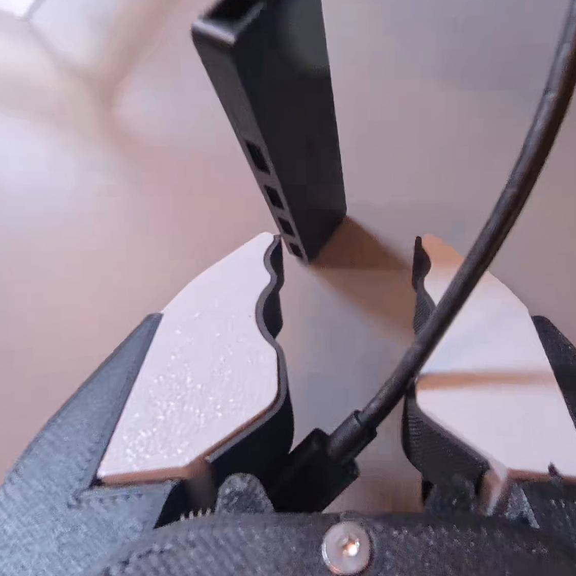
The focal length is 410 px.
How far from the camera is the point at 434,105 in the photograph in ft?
0.636

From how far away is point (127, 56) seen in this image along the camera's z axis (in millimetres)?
215

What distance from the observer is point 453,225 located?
17.9 cm

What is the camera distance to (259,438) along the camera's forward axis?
0.237 ft

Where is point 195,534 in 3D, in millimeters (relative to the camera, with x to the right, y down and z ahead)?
(-10, 30, 55)

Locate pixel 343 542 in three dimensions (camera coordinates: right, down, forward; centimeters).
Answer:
(0.8, 3.2, 5.3)

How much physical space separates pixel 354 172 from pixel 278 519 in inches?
6.40

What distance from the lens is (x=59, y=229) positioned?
196 mm

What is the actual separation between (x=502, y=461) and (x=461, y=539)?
1.7cm

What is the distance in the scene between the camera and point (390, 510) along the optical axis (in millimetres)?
156

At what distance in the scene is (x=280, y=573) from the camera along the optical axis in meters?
0.050

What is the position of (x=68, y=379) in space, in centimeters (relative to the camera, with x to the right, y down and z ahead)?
(-8.3, 3.5, 18.0)

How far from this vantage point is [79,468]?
69 millimetres

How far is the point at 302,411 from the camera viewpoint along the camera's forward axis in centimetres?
16.8
